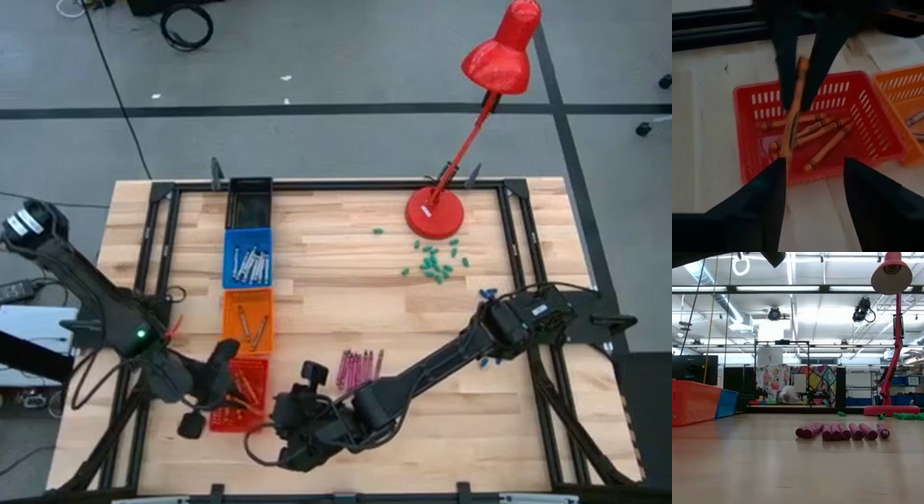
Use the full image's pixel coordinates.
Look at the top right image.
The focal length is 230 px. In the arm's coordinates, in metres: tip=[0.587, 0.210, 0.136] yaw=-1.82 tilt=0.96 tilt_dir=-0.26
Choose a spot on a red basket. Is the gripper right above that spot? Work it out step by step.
Red basket: at (858, 105)
Going straight down, the gripper lands at: (801, 224)
Gap right in the image ≈ 0.070 m
Gap up in the image ≈ 0.130 m
Image right, in the arm's axes = (cos(yaw), sin(yaw)) = (cos(-1.82), sin(-1.82)) = (-0.247, -0.969)
Image up, in the arm's axes = (-sin(yaw), cos(yaw)) = (0.969, -0.247)
Move = gap right × image right + gap up × image up = 0.070 × (-0.247, -0.969) + 0.130 × (0.969, -0.247) = (0.109, -0.100) m
Goal = tip + move = (0.587, 0.210) + (0.109, -0.100) = (0.696, 0.110) m
Distance to move = √(0.109² + (-0.100)²) = 0.148 m
Lined up (within 0.02 m)? 0.148 ≥ 0.02, so no
